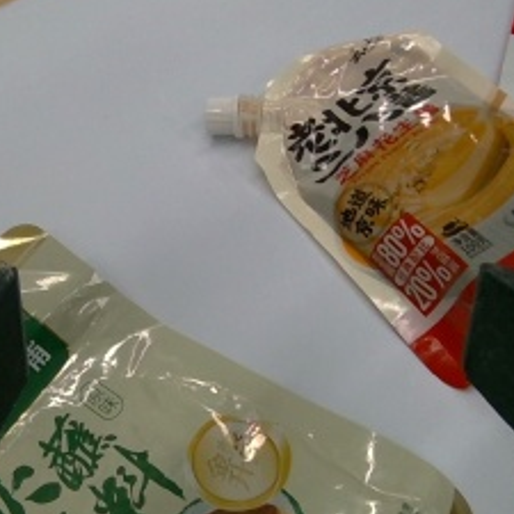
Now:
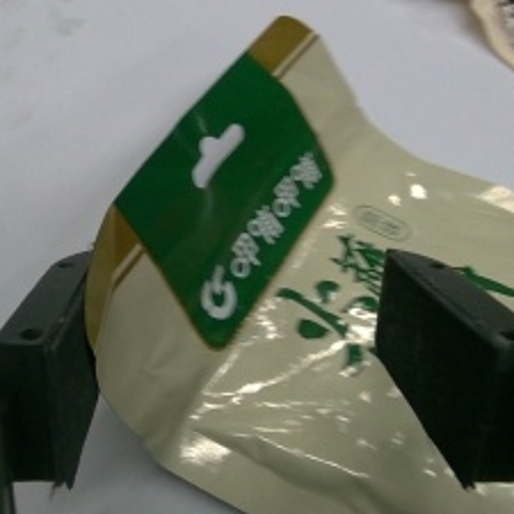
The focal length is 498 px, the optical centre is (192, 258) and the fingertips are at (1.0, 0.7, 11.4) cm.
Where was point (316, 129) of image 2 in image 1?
[46, 316]
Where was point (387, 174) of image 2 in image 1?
[125, 345]
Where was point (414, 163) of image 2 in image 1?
[153, 332]
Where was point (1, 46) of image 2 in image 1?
out of view
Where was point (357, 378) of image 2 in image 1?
out of view
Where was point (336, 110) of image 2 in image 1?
[80, 290]
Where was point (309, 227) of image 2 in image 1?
[32, 408]
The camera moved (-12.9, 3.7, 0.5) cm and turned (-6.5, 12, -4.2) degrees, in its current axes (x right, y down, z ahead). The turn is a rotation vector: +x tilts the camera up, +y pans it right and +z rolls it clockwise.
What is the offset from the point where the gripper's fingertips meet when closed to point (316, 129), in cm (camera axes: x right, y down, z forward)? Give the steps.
Same point in image 1: (46, 316)
Lens distortion: small
Without the rotation = (46, 316) rotated by (6.5, -12, 4.2) degrees = (-78, 246)
Shift in x = -78 − 316 = -394 px
Pixels from centre = -78 − 192 = -270 px
Depth = (focal length × move right − pixels from centre × move ahead) ÷ shift = (498 × (-12.9) − (-270) × 0.5) ÷ (-394) = (-6424.2 − (-135)) ÷ (-394) = -6289.2 ÷ (-394) = 16.0 cm
Right of the camera = (x − centre x) × depth ÷ focal length = (316 − 192) × 16.0 ÷ 498 = 4.0 cm
Down from the camera = (y − centre y) × depth ÷ focal length = (129 − 258) × 16.0 ÷ 498 = -4.1 cm
From the fingertips = (right, down, depth) − fingertips = (4.0, -4.1, 16.0) − (1.0, 0.7, 11.4) = (3.0, -4.8, 4.6) cm
Would closing now pinch that exact spot? no
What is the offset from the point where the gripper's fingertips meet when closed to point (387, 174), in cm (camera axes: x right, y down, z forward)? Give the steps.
Same point in image 1: (125, 345)
Lens distortion: small
Without the rotation = (125, 345) rotated by (6.5, -12, 4.2) degrees = (11, 281)
Shift in x = 11 − 387 = -376 px
Pixels from centre = 11 − 192 = -181 px
Depth = (focal length × move right − pixels from centre × move ahead) ÷ shift = (498 × (-12.9) − (-181) × 0.5) ÷ (-376) = (-6424.2 − (-90.5)) ÷ (-376) = -6333.7 ÷ (-376) = 16.8 cm
Right of the camera = (x − centre x) × depth ÷ focal length = (387 − 192) × 16.8 ÷ 498 = 6.6 cm
Down from the camera = (y − centre y) × depth ÷ focal length = (174 − 258) × 16.8 ÷ 498 = -2.8 cm
From the fingertips = (right, down, depth) − fingertips = (6.6, -2.8, 16.8) − (1.0, 0.7, 11.4) = (5.6, -3.5, 5.4) cm
Would closing now pinch that exact spot? no
